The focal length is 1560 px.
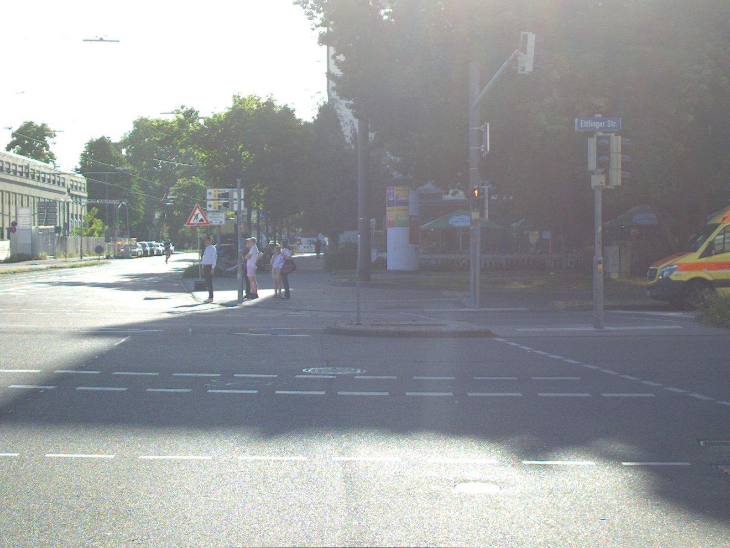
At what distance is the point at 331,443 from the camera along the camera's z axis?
40.6 ft

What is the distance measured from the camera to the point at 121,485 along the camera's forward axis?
1025 centimetres

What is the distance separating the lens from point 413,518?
911 centimetres

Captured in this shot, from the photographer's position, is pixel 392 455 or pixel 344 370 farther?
pixel 344 370

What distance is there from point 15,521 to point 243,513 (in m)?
1.31

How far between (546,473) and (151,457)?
9.35 feet

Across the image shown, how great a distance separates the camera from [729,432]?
1353 cm

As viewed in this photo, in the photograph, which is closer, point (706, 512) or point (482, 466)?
point (706, 512)

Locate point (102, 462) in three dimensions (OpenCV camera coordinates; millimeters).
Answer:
(-1878, 1343, 11185)

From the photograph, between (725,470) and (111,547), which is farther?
(725,470)

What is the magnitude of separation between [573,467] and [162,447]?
3120mm

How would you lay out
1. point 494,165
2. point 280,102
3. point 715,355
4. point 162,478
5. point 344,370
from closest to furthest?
point 162,478 < point 344,370 < point 715,355 < point 494,165 < point 280,102

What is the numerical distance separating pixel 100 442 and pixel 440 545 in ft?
15.3

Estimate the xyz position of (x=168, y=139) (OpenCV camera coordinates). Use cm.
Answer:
(-995, -675, 7882)

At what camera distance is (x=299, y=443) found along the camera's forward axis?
12.4 metres

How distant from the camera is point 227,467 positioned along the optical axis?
1098 cm

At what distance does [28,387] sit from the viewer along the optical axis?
16.3 metres

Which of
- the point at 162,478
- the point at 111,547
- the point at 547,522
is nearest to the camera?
the point at 111,547

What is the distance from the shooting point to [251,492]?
9858 millimetres

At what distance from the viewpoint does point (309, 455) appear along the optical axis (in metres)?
11.7

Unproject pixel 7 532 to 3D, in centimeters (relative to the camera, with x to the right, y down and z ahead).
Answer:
(-192, 138, 840)

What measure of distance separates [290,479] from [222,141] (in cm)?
6643

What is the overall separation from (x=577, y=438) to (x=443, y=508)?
12.8 ft
